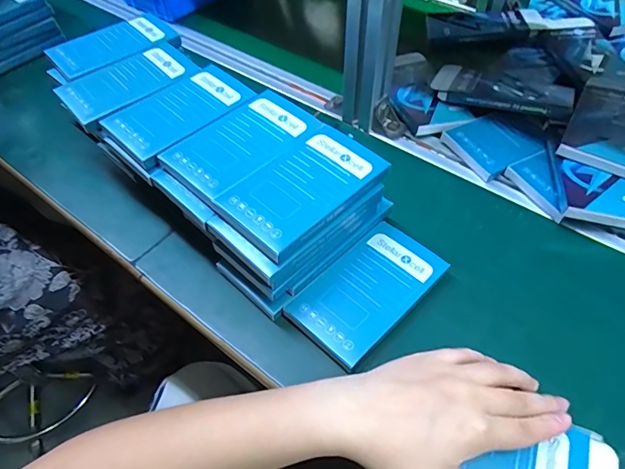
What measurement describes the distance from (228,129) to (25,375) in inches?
33.61

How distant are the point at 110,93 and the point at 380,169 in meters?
0.284

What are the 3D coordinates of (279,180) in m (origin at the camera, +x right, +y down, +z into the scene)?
(-0.027, -0.044, 0.368)

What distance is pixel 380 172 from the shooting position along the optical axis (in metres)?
0.378

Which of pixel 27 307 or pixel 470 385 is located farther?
pixel 27 307

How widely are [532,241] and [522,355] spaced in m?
0.126

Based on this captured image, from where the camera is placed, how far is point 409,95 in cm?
55.2

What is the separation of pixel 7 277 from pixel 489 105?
654mm

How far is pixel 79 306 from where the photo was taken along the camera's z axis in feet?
2.029

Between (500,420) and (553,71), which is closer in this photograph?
(500,420)

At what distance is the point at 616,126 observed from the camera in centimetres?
46.8

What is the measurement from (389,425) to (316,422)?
46mm

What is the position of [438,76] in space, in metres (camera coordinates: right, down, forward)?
(0.156, -0.194, 0.562)

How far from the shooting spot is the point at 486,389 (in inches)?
11.82

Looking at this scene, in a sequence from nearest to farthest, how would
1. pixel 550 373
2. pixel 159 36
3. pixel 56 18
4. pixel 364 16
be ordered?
pixel 550 373 < pixel 364 16 < pixel 159 36 < pixel 56 18

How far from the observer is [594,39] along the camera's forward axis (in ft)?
2.000

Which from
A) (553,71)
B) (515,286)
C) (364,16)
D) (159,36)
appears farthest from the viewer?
(553,71)

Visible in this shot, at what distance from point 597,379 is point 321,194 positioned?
26.0 centimetres

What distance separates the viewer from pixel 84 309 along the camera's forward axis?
0.622m

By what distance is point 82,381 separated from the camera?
978 mm

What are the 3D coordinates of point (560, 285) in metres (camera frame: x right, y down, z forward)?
(0.223, 0.046, 0.398)

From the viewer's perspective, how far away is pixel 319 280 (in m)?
0.385

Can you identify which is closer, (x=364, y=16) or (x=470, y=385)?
(x=470, y=385)
